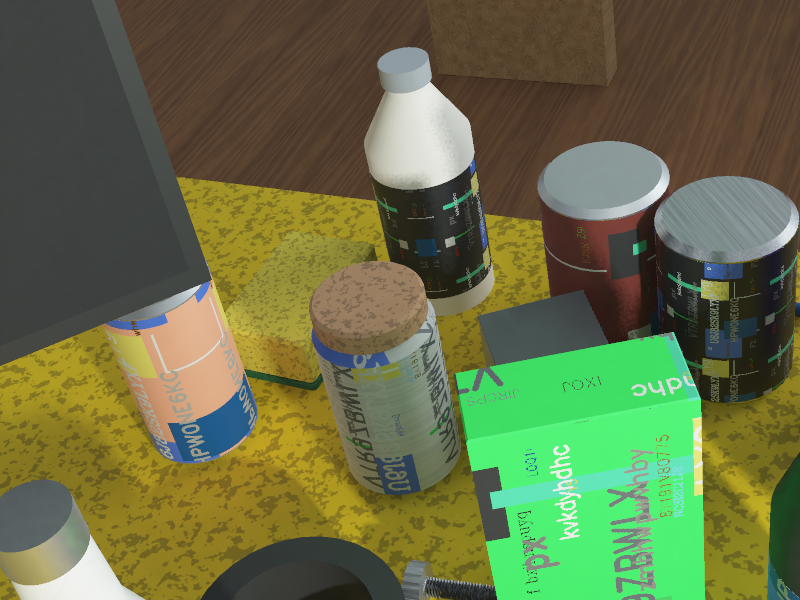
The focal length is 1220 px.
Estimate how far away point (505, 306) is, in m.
0.787
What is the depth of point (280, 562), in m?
0.597
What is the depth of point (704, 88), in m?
2.239
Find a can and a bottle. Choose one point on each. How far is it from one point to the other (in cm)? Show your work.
Can: pixel (605, 232), depth ≈ 67.1 cm
Bottle: pixel (428, 185), depth ≈ 72.5 cm
Offset in the image plane ≈ 10.1 cm
Depth offset = 72.5 − 67.1 = 5.4 cm
Straight-line distance = √(offset in the image plane² + depth offset²) = √(10.1² + 5.4²) = 11.5 cm
